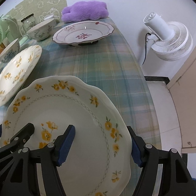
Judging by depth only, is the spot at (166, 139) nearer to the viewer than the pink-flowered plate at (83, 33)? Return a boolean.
False
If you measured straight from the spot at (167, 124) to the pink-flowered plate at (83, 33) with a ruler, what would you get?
108.5 cm.
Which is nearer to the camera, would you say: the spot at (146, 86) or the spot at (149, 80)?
The spot at (146, 86).
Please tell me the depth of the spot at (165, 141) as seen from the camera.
70.6 cm.
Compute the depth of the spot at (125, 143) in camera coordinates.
8.2 cm.
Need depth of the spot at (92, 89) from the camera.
11.2 cm.
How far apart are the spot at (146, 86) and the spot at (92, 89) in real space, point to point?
10.4 cm.
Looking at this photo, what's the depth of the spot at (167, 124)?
78.1 cm.
